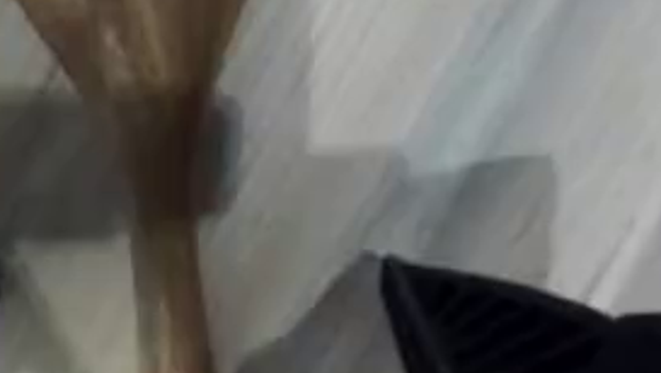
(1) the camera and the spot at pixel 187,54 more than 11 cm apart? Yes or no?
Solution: Yes
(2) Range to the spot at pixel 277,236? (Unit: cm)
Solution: 21 cm
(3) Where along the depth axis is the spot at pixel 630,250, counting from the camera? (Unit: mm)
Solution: 240 mm
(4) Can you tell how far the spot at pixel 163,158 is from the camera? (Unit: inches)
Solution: 7 in
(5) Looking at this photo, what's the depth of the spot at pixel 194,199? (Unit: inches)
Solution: 8 in
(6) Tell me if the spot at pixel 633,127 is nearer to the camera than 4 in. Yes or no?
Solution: No
